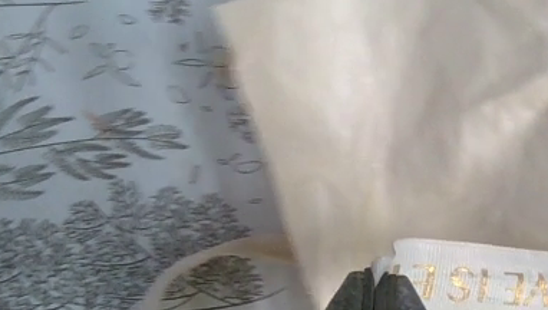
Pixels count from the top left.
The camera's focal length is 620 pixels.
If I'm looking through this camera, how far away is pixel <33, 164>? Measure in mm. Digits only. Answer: 245
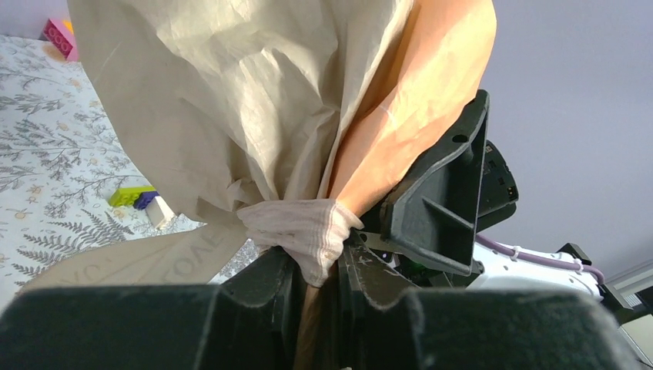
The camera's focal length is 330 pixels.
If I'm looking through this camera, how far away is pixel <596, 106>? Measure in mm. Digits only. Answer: 607
